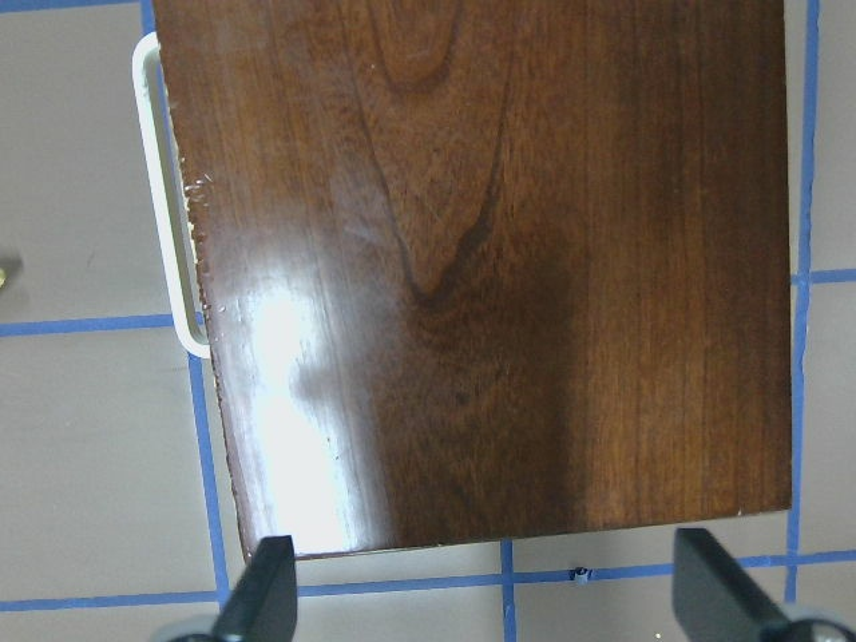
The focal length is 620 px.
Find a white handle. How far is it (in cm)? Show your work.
Location: (147, 54)
Edges: (141, 41), (194, 353)
Size in the image = √((194 − 141)² + (353 − 41)²) = 316 px
True size ≈ 16.0 cm
Depth = focal length × true size ÷ size in the image = 620 × 16.0 ÷ 316 = 31.4 cm
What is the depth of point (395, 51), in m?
0.26
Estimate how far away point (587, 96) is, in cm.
25.9
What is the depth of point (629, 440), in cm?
28.4
